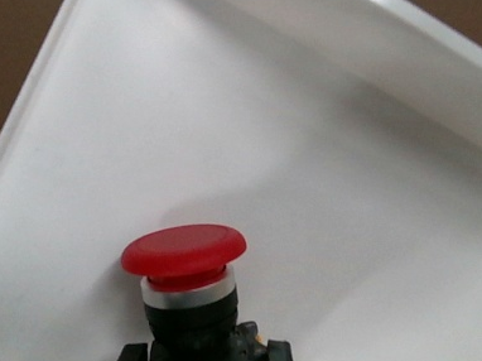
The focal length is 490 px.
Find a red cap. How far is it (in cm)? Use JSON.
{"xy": [182, 258], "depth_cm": 15.1}
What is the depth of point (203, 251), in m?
0.152
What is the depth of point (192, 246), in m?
0.156
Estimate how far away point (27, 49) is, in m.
0.300
